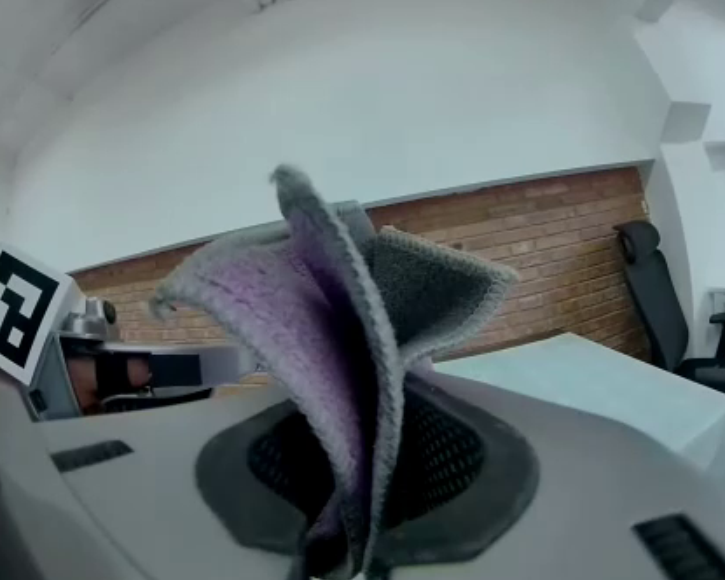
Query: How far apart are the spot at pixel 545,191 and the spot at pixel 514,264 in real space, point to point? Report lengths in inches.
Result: 14.6 in
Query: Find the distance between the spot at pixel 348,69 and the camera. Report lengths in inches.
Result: 36.4 in
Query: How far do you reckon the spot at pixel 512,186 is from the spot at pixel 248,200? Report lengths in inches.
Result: 45.6 in
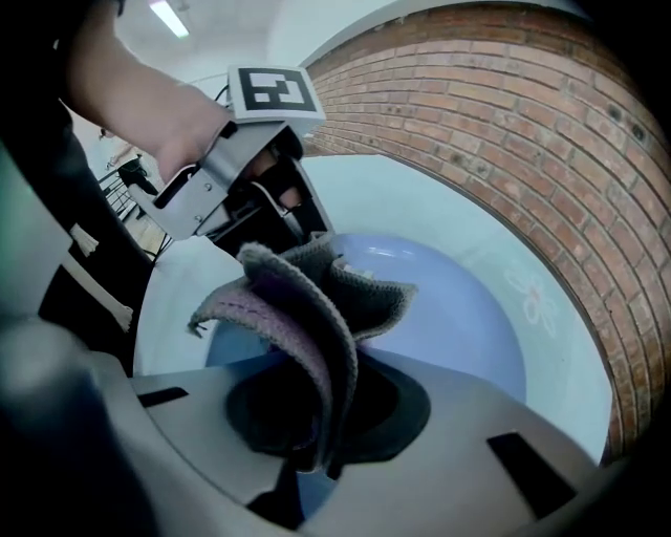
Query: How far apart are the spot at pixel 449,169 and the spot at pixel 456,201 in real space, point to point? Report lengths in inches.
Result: 9.0 in
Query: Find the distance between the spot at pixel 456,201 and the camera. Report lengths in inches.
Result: 13.1 in
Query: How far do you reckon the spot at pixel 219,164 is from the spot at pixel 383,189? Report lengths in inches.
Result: 13.4 in
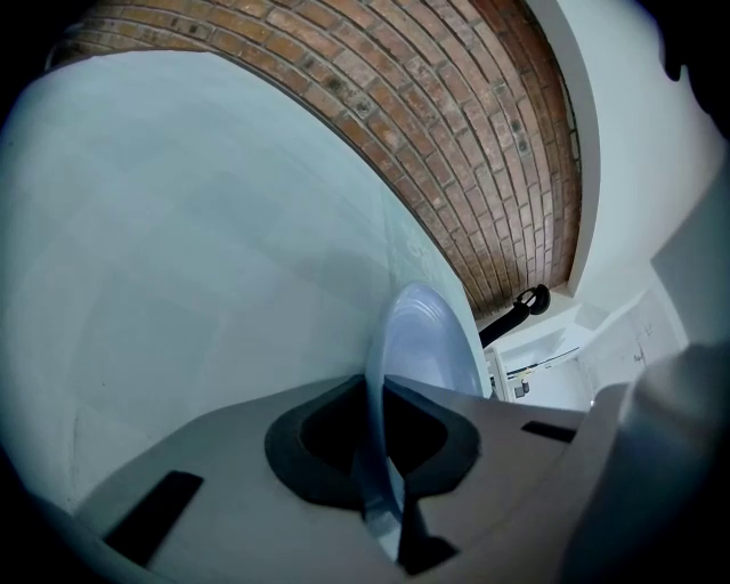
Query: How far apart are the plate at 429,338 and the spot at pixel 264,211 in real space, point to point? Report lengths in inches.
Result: 8.3 in
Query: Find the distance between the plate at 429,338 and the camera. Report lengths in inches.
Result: 7.8 in
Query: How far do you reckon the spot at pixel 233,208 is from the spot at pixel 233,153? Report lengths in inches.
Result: 2.7 in
